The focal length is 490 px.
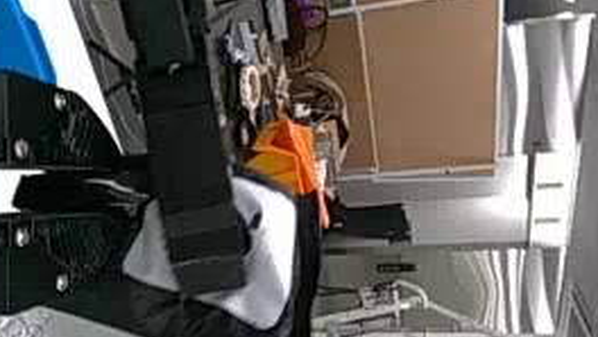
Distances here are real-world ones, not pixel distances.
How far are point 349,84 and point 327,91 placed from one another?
274 millimetres

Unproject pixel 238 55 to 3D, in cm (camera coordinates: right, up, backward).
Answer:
(-15.5, 28.7, -126.0)

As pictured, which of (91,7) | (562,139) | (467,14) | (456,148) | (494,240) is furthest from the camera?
(494,240)

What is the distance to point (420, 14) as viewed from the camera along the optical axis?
10.274ft

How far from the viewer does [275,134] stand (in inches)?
52.83

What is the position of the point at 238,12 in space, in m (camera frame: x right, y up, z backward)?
(-0.166, 0.427, -1.358)

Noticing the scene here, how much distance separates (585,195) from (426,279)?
1.596 metres

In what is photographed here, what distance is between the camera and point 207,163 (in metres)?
0.247

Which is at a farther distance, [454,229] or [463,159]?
[454,229]

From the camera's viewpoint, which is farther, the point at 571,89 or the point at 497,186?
the point at 497,186

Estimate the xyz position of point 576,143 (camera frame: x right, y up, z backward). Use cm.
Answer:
(217.5, 19.2, -398.3)

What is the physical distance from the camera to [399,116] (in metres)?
3.425

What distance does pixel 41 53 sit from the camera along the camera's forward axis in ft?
1.585

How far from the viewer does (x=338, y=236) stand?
5036 millimetres

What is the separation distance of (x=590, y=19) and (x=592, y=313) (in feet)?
8.417

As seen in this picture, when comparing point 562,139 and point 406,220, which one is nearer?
point 562,139

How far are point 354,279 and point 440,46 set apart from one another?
8.643 feet

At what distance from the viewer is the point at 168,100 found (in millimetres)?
246

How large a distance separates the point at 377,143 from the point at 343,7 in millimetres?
955

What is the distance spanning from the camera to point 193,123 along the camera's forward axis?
24.8cm

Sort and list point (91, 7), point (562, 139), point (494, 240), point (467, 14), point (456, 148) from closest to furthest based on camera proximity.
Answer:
point (91, 7) < point (467, 14) < point (456, 148) < point (562, 139) < point (494, 240)

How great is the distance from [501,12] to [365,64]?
2.836 ft

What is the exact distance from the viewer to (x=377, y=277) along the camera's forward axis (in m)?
4.917
